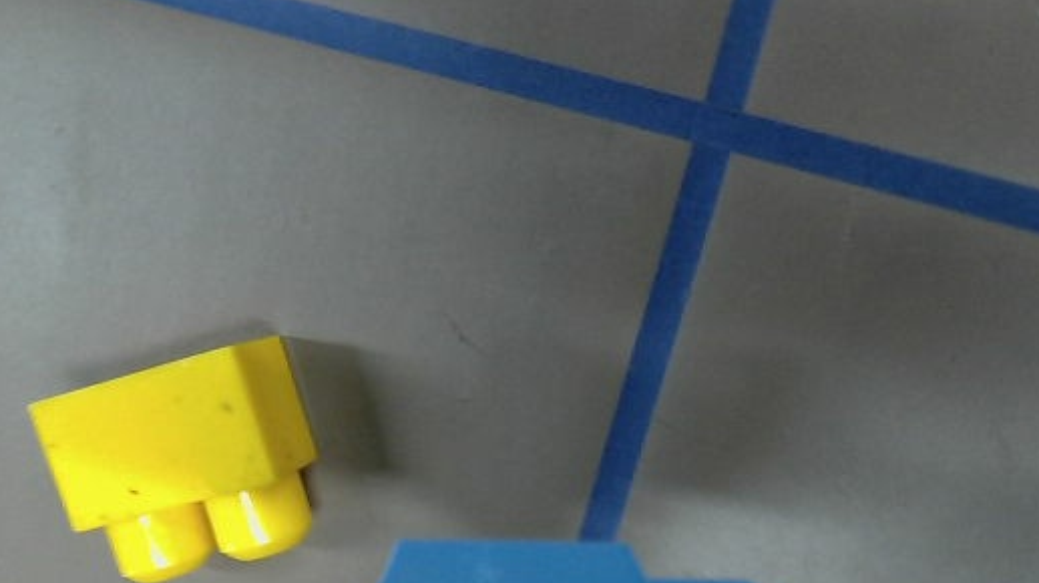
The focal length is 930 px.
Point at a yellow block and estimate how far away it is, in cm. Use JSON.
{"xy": [179, 455], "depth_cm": 24.4}
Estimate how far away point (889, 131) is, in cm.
23.1
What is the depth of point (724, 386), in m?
0.248
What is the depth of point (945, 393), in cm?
23.8
